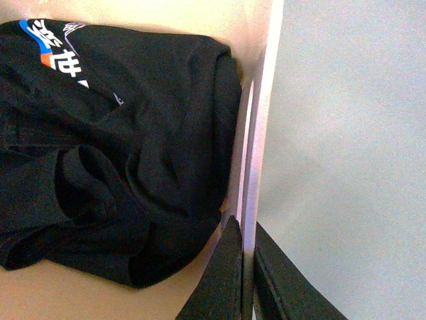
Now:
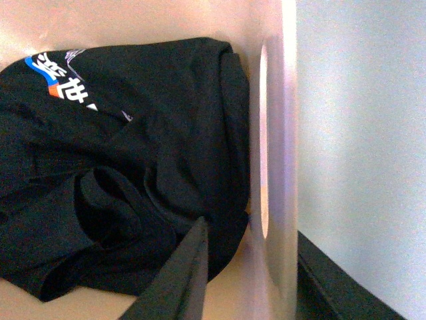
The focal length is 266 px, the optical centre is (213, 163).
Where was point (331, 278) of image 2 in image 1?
on the gripper
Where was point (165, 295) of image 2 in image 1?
on the gripper
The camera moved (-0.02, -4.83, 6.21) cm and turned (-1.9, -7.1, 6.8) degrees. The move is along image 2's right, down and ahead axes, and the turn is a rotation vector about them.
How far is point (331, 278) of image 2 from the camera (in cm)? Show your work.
Match in image 1: it moves with the camera, so can't triangulate
Estimated depth ≈ 6.7 cm
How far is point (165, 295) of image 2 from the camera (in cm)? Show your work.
Match in image 1: it moves with the camera, so can't triangulate
Estimated depth ≈ 6.4 cm
